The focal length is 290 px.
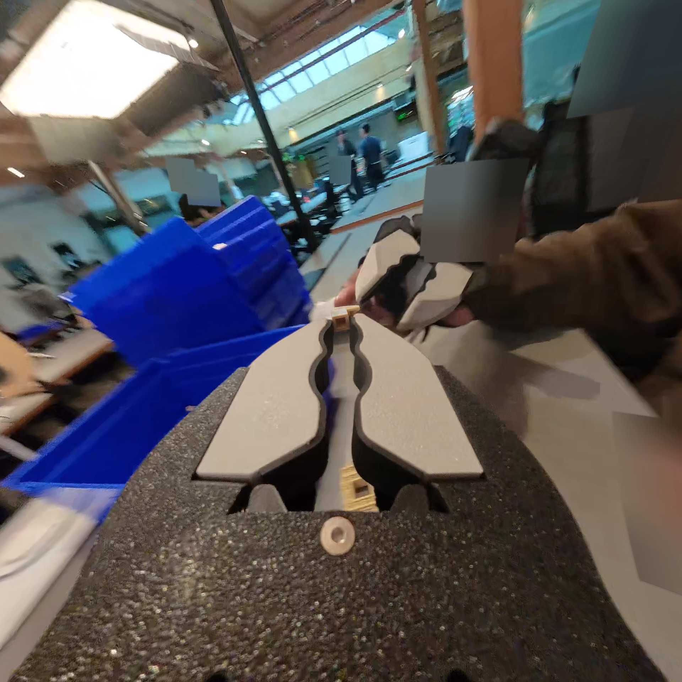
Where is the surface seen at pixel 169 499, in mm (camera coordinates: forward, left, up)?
(59, 35, -33)

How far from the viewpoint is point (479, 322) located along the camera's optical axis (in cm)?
41.0

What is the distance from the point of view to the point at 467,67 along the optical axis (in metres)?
4.930

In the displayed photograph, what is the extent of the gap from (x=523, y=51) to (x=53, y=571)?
5473 mm

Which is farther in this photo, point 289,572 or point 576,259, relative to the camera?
point 576,259

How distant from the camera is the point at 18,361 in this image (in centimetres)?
41.3

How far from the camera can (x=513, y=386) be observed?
299 mm

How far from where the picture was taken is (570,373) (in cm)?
28.8

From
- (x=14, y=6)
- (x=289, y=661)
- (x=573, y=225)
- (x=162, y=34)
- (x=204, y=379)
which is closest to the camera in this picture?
(x=289, y=661)

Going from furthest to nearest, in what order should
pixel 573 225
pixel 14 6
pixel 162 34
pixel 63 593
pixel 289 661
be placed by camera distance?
pixel 14 6 → pixel 573 225 → pixel 162 34 → pixel 63 593 → pixel 289 661

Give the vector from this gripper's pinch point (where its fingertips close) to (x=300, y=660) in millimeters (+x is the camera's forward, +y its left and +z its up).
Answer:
(-106, 5, -51)

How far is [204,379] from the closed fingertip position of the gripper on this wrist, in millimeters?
378

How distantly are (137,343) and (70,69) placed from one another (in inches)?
17.75

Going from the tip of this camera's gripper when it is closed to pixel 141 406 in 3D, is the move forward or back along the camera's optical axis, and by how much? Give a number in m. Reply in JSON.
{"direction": "forward", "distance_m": 0.276}

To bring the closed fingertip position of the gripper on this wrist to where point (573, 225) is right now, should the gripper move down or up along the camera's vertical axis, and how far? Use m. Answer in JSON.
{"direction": "up", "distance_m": 0.478}

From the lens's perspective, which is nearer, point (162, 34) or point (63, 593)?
point (63, 593)

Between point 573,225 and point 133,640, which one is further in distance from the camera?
point 573,225

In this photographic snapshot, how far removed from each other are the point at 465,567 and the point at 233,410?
2.44 inches

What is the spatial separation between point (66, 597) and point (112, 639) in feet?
1.295

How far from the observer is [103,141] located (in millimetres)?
631

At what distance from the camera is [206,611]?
0.136 ft

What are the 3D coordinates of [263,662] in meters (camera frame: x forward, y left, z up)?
(0.037, 0.010, -0.042)

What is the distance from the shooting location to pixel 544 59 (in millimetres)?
3224

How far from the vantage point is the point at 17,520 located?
398 millimetres

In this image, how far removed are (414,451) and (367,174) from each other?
5.656m

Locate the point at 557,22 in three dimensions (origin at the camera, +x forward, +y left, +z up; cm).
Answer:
(319.3, -241.2, 355.4)

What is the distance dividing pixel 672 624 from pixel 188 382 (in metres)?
0.524
